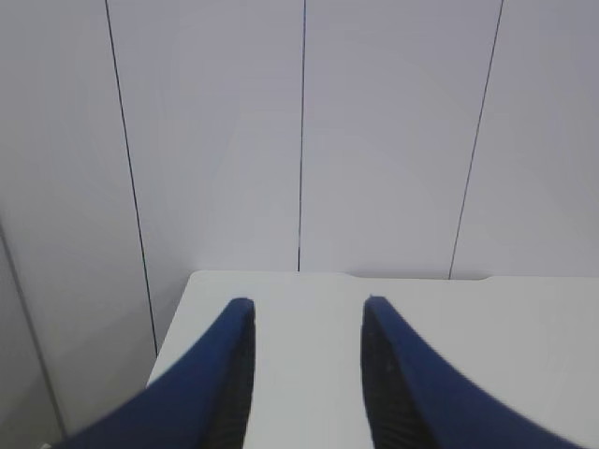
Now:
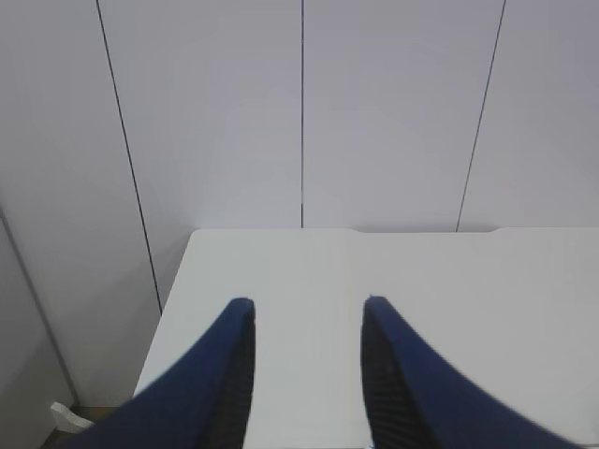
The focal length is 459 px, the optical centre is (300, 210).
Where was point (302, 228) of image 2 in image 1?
[298, 272]
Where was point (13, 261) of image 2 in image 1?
[15, 298]
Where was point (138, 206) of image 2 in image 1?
[140, 246]
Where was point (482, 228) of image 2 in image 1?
[474, 275]
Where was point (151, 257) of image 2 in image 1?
[149, 297]
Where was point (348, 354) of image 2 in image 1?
[340, 397]
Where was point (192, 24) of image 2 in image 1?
[200, 79]
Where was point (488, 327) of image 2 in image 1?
[478, 374]
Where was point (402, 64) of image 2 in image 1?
[395, 118]
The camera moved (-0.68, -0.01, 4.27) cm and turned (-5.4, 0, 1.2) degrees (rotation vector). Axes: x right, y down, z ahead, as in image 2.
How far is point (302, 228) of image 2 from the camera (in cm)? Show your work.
In image 1: (298, 272)
Lens distortion: small
Corrected for the turn = (298, 272) rotated by (5.4, 0, -1.2) degrees = (299, 228)
Parallax in x = 299 − 302 = -3 px, too small to triangulate
Depth by eye ≈ 120.7 cm
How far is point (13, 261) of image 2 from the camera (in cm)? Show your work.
In image 1: (15, 298)
Lens distortion: small
Corrected for the turn = (15, 298) rotated by (5.4, 0, -1.2) degrees = (20, 260)
Parallax in x = 20 − 13 = 7 px, too small to triangulate
Depth by eye ≈ 120.8 cm
